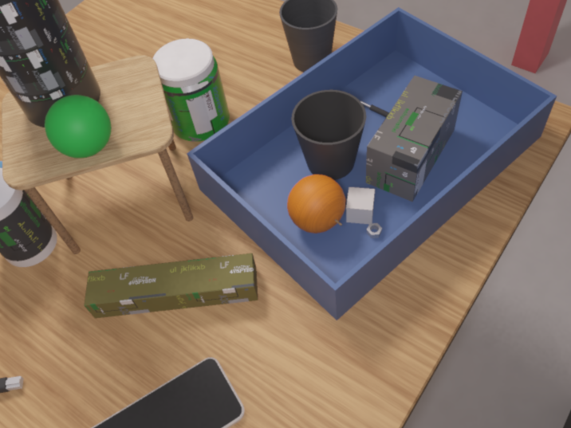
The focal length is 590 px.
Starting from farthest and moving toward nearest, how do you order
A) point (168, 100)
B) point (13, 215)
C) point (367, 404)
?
point (168, 100)
point (13, 215)
point (367, 404)

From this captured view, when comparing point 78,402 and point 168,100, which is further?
point 168,100

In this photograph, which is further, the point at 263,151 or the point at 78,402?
the point at 263,151

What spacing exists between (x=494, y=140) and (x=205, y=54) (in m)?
0.396

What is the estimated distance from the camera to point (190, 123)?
31.28 inches

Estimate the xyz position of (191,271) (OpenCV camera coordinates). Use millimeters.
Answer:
(-107, 65, 674)

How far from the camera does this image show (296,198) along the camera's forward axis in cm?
68.3

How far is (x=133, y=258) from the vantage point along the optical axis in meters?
0.734

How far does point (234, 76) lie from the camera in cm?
90.2

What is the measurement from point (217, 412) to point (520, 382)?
42.46 inches

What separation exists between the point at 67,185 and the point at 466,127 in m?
0.550

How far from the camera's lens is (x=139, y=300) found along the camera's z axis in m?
0.662

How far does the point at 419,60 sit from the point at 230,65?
287mm

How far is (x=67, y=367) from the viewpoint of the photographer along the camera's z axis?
661mm

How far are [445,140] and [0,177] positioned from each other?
0.540 m

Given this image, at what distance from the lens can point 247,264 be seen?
26.47 inches

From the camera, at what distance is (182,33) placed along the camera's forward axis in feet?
3.189

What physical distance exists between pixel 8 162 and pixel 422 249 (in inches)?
18.68

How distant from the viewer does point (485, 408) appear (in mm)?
1420

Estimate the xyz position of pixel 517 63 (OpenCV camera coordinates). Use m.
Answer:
(0.804, -0.523, 2.034)

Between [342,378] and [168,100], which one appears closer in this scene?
[342,378]

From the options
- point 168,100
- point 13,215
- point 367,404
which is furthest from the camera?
point 168,100

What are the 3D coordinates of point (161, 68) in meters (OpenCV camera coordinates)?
(-0.157, -0.185, 0.749)
